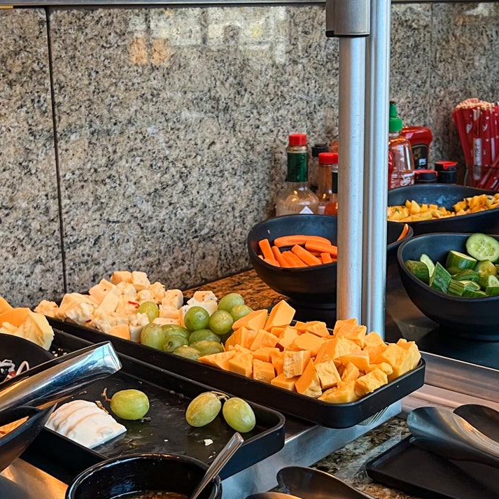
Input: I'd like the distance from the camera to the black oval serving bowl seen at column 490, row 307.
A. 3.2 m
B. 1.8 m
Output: B
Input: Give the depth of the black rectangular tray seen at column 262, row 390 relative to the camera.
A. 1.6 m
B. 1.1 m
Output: A
